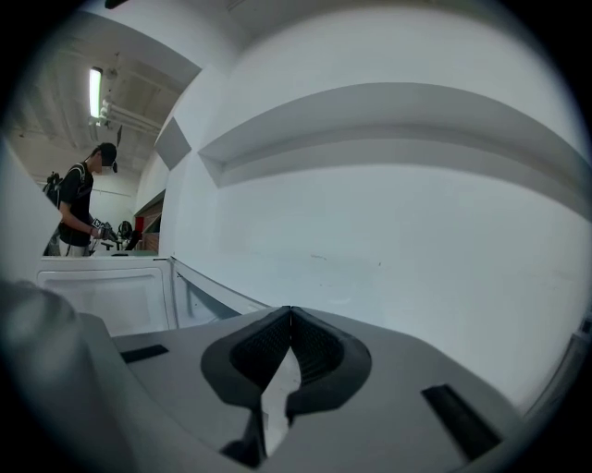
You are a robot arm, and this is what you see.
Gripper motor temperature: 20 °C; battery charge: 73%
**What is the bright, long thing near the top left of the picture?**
It is a lit tube light on the ceiling.

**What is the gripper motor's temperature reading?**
The gripper motor temperature reads 20 °C.

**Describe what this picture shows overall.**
This is a fisheye view looking past a grey and black gripper at smooth white surfaces with a recessed ledge. On the left, beyond the white panels, a person in a dark top and a cap stands working with something in their hands. A lit tube light hangs from the ceiling above them.

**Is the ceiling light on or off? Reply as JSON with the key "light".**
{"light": "on"}

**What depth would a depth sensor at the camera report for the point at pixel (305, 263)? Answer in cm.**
43.3 centimeters

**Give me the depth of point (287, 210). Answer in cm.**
47.9 centimeters

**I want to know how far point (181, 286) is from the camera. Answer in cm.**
29.1 centimeters

